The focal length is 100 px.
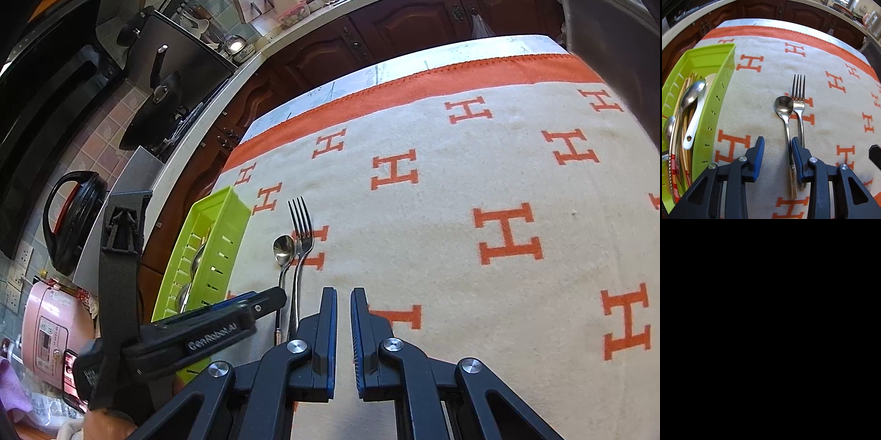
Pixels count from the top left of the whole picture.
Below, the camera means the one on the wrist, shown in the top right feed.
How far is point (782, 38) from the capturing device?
225 millimetres

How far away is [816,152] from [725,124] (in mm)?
135

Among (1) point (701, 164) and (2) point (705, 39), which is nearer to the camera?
(1) point (701, 164)

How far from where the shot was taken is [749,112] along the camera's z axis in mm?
143

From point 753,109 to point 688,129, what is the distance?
0.308ft

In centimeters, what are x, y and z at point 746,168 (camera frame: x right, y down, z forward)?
(-2.1, 4.8, 7.3)

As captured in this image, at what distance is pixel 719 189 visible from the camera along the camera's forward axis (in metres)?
0.057

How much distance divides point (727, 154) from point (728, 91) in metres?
0.094

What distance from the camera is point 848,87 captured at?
18.3cm

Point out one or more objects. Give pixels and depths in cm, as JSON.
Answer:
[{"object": "metal fork", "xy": [799, 101], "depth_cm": 15.3}, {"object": "white ceramic spoon", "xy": [698, 114], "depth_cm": 11.0}, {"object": "lime-green tray", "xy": [716, 94], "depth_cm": 11.6}, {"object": "metal spoon", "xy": [785, 109], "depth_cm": 14.3}]

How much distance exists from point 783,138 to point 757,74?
0.362ft

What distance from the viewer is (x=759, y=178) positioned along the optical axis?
11.0 centimetres

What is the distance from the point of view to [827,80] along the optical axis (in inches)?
7.13

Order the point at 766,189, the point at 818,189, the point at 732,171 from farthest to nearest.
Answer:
the point at 766,189 → the point at 732,171 → the point at 818,189

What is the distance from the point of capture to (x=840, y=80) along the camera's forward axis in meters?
0.188

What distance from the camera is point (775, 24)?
0.884 ft

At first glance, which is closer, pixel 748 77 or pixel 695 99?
pixel 695 99

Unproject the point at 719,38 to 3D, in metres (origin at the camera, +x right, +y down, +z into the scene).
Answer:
(-0.150, -0.200, 0.214)
